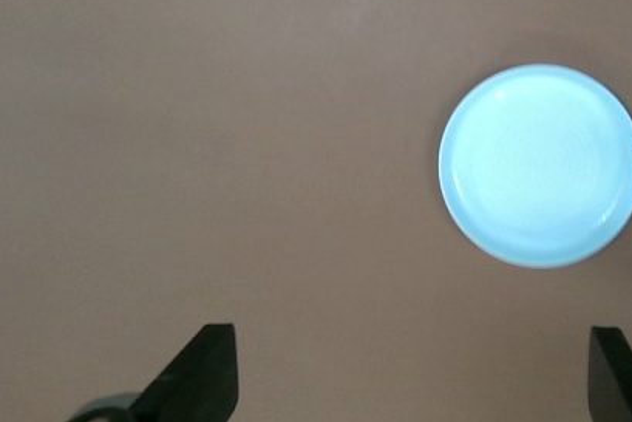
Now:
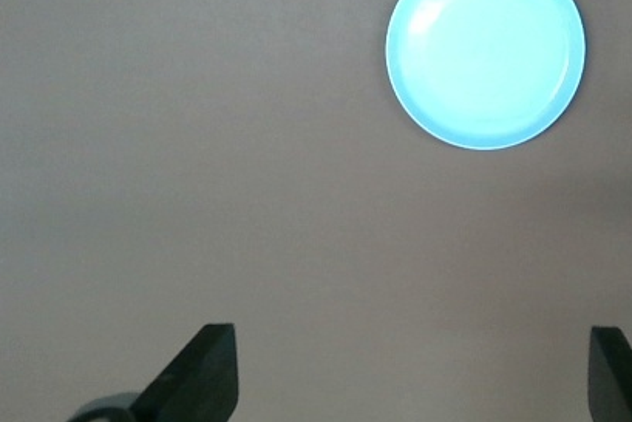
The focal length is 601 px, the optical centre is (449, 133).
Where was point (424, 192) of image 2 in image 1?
[445, 285]
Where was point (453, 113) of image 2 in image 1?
[493, 216]
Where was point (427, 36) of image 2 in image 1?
[486, 135]
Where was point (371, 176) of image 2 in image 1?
[397, 256]
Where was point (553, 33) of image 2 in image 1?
[612, 163]
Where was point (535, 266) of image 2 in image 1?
[538, 385]
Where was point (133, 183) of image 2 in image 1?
[162, 203]
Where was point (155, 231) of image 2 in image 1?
[171, 255]
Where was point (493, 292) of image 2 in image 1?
[490, 400]
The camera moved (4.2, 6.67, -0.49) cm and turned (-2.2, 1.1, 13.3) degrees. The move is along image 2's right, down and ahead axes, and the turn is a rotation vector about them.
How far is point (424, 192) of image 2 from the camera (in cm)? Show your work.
In image 1: (445, 285)
Lens distortion: small
With the camera's turn undone = (445, 285) rotated by (2.2, -1.1, -13.3) degrees = (466, 259)
Disparity in y = 259 − 192 = 67 px
Pixels from centre = 259 − 133 = 126 px
Depth = (focal length × move down − pixels from centre × move ahead) ÷ disparity = (601 × 6.67 − 126 × (-0.49)) ÷ 67 = (4008.67 − (-61.74)) ÷ 67 = 4070.41 ÷ 67 = 60.8 cm
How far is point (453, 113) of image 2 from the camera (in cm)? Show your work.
In image 1: (493, 216)
Lens distortion: small
With the camera's turn undone = (493, 216) rotated by (2.2, -1.1, -13.3) degrees = (497, 182)
Disparity in y = 182 − 113 = 69 px
Pixels from centre = 182 − 133 = 49 px
Depth = (focal length × move down − pixels from centre × move ahead) ÷ disparity = (601 × 6.67 − 49 × (-0.49)) ÷ 69 = (4008.67 − (-24.01)) ÷ 69 = 4032.68 ÷ 69 = 58.4 cm
